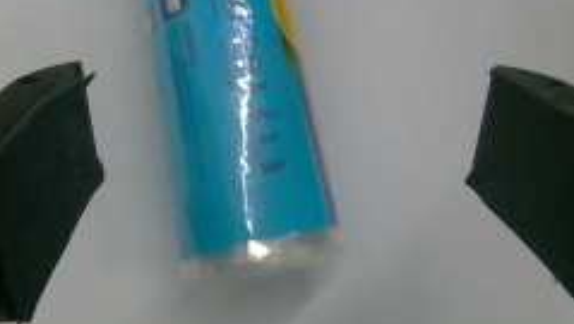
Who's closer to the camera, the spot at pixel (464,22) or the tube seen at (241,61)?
tube seen at (241,61)

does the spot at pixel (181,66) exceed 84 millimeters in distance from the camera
Yes

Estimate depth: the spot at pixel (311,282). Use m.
0.218

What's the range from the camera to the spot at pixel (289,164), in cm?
18.6

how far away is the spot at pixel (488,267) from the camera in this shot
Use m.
0.234

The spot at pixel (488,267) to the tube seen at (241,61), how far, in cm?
14.0

